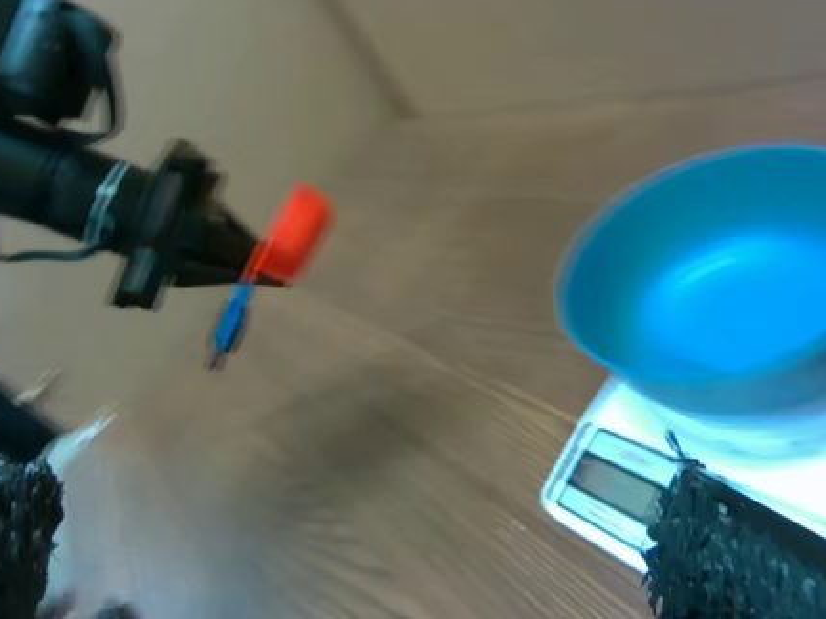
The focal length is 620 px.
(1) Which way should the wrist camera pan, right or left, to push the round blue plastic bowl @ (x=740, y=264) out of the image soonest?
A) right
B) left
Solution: B
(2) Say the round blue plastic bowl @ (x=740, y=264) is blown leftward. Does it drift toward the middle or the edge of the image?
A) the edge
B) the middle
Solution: B
